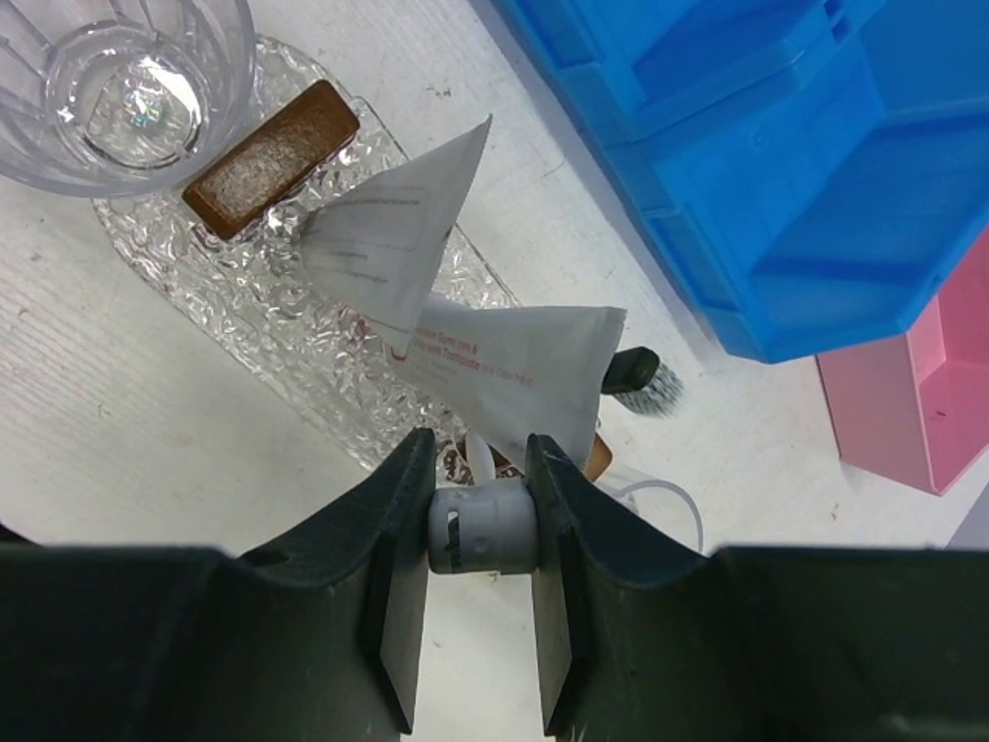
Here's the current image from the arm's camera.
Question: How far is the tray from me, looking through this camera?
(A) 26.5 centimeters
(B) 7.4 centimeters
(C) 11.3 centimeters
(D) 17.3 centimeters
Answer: A

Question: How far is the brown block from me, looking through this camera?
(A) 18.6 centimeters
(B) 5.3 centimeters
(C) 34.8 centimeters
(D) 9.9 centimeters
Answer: A

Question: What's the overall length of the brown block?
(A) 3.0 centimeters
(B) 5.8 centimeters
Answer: B

